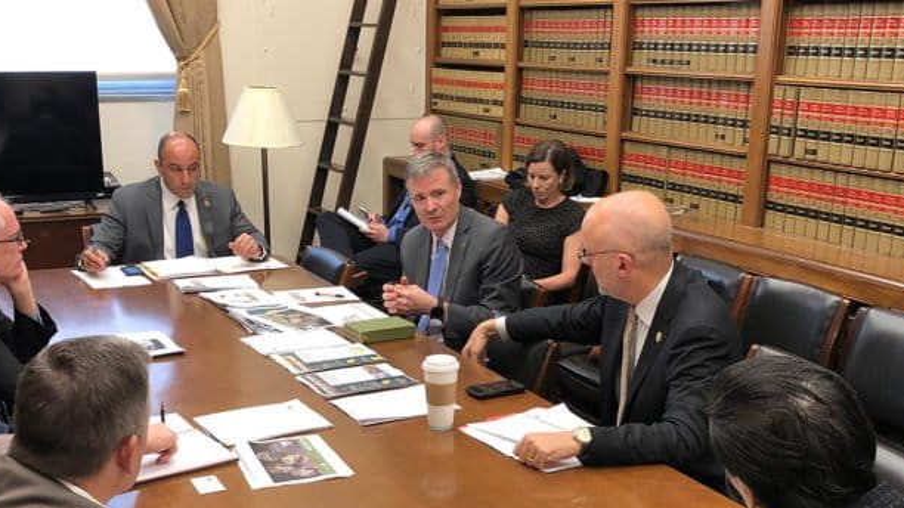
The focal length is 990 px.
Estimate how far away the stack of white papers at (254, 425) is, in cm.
234.4
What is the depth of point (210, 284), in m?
3.720
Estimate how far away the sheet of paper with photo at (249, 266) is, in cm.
406.8
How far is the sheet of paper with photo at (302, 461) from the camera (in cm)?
212.1
